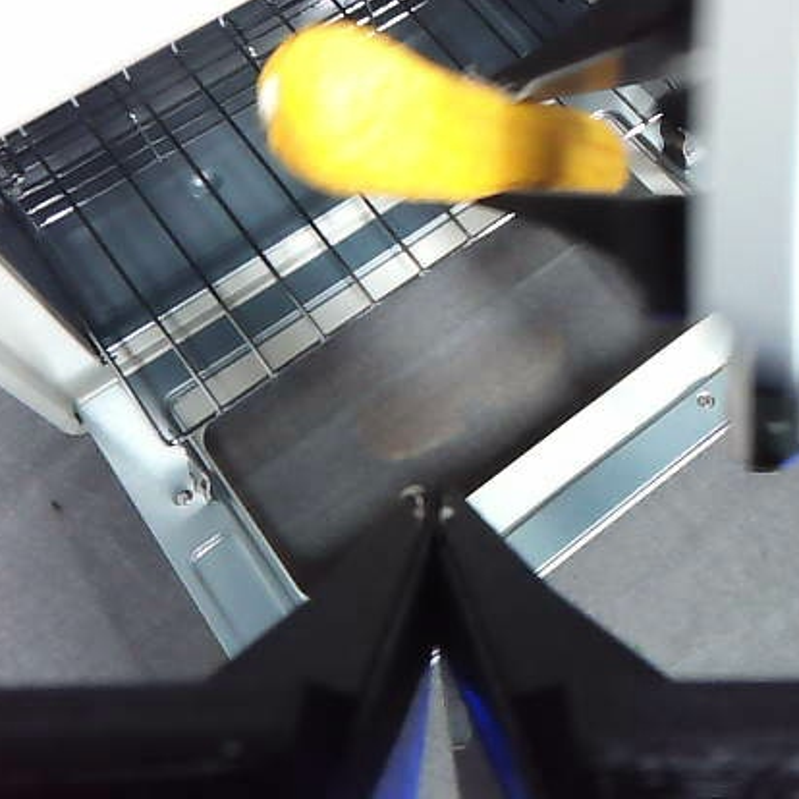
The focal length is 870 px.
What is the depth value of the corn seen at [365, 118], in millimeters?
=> 186
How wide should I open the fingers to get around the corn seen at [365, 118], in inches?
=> 1.2
